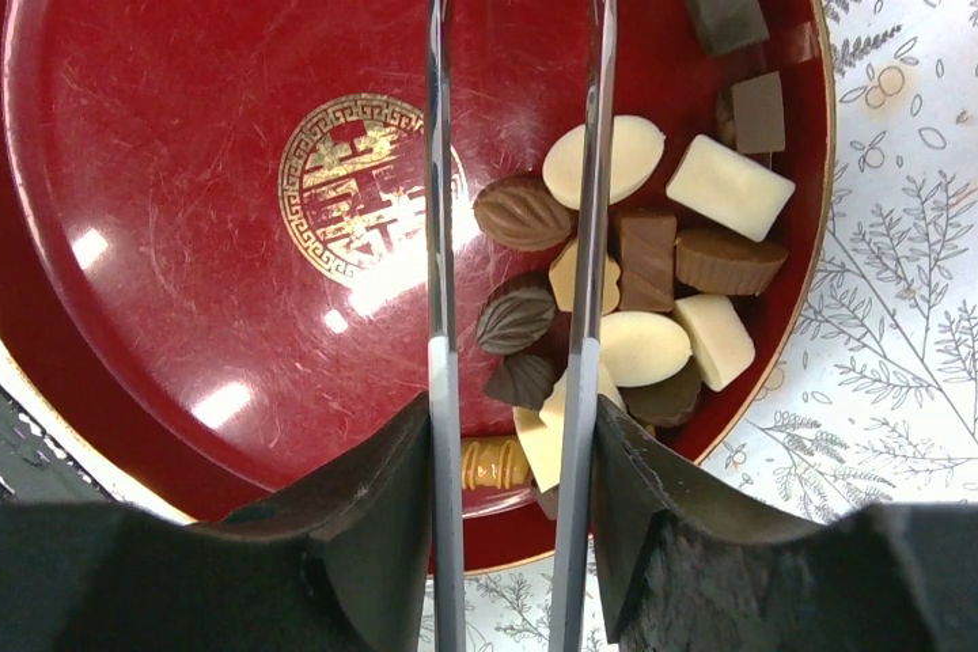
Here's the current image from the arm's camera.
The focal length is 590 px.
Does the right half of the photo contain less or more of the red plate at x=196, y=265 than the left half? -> less
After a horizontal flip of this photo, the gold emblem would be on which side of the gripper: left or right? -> right
